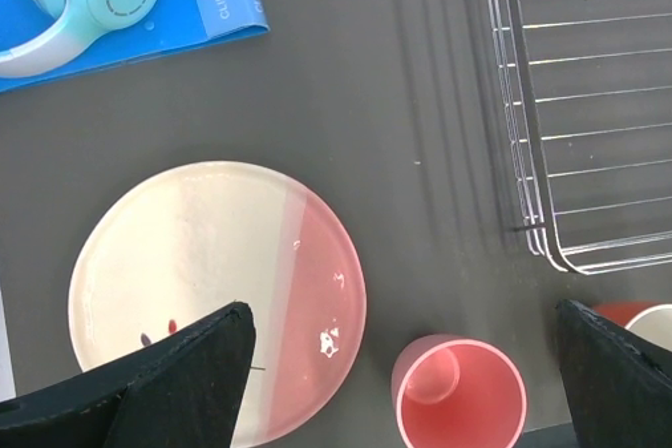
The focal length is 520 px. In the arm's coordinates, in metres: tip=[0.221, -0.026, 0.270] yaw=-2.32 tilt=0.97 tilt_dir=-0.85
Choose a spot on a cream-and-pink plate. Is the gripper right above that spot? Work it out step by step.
Cream-and-pink plate: at (207, 235)
Where the gripper would land: (360, 302)
Error right in the picture ≈ -0.112 m
Error up in the picture ≈ 0.050 m
Picture right, in the arm's axes = (cos(yaw), sin(yaw)) = (cos(-2.32), sin(-2.32)) = (-0.681, -0.732)
Picture up, in the arm's axes = (-sin(yaw), cos(yaw)) = (0.732, -0.681)
Move = error right · picture right + error up · picture up = -0.112 · (-0.681, -0.732) + 0.050 · (0.732, -0.681) = (0.113, 0.048) m
Goal = tip + move = (0.221, -0.026) + (0.113, 0.048) = (0.334, 0.022) m
Distance to move = √(0.113² + 0.048²) = 0.123 m
Lined up (within 0.02 m)? 0.123 ≥ 0.02, so no
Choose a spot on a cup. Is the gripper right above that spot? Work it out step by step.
Cup: at (458, 391)
Where the gripper would land: (360, 302)
Error right in the picture ≈ 0.075 m
Error up in the picture ≈ -0.067 m
Picture right, in the arm's axes = (cos(yaw), sin(yaw)) = (cos(-2.32), sin(-2.32)) = (-0.681, -0.732)
Picture up, in the arm's axes = (-sin(yaw), cos(yaw)) = (0.732, -0.681)
Move = error right · picture right + error up · picture up = 0.075 · (-0.681, -0.732) + (-0.067) · (0.732, -0.681) = (-0.100, -0.009) m
Goal = tip + move = (0.221, -0.026) + (-0.100, -0.009) = (0.121, -0.035) m
Distance to move = √((-0.100)² + (-0.009)²) = 0.100 m
Lined up (within 0.02 m)? 0.100 ≥ 0.02, so no
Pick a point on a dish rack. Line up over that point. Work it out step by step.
Dish rack: at (655, 49)
Where the gripper would land: (360, 302)
Error right in the picture ≈ 0.252 m
Error up in the picture ≈ 0.214 m
Picture right, in the arm's axes = (cos(yaw), sin(yaw)) = (cos(-2.32), sin(-2.32)) = (-0.681, -0.732)
Picture up, in the arm's axes = (-sin(yaw), cos(yaw)) = (0.732, -0.681)
Move = error right · picture right + error up · picture up = 0.252 · (-0.681, -0.732) + 0.214 · (0.732, -0.681) = (-0.015, -0.330) m
Goal = tip + move = (0.221, -0.026) + (-0.015, -0.330) = (0.206, -0.356) m
Distance to move = √((-0.015)² + (-0.330)²) = 0.330 m
Lined up before the move (within 0.02 m)? 0.330 ≥ 0.02, so no
